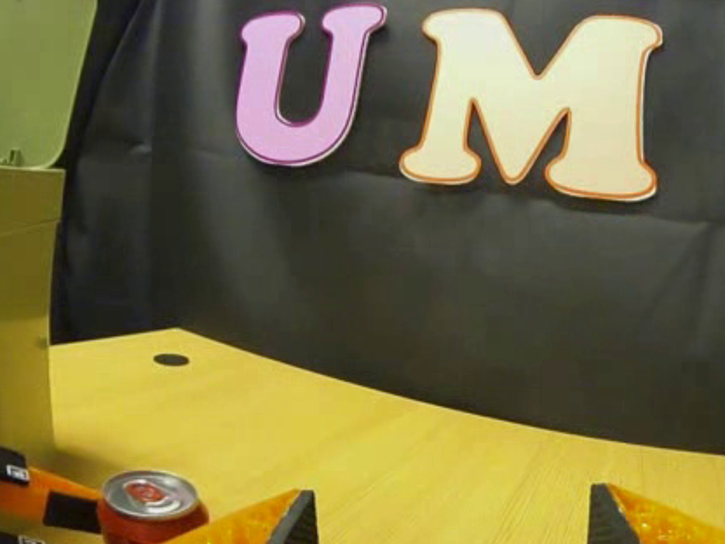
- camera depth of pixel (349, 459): 53.1 centimetres
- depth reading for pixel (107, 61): 106.6 centimetres
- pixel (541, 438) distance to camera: 62.7 centimetres
